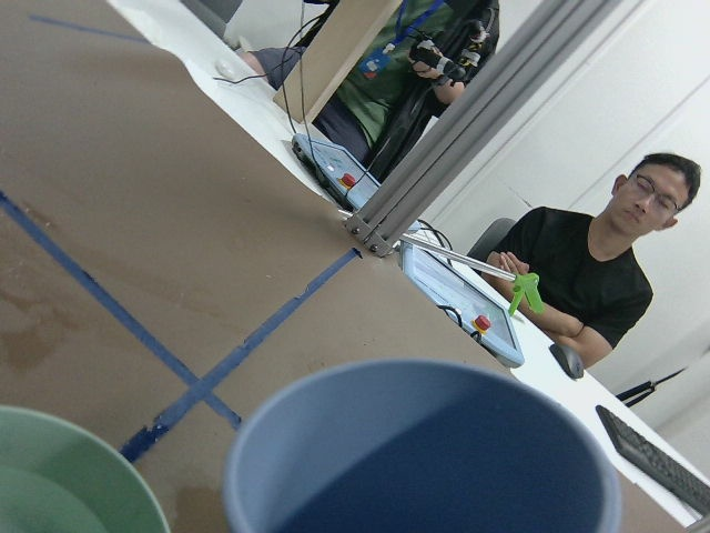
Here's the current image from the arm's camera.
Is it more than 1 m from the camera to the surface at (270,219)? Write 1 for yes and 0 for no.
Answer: 0
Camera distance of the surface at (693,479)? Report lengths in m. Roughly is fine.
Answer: 1.21 m
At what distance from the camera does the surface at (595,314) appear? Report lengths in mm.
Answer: 1485 mm
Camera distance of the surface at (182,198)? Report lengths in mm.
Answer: 456 mm
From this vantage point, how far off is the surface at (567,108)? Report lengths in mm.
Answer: 2324 mm
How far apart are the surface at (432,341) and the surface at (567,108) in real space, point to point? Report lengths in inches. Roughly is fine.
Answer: 83 in
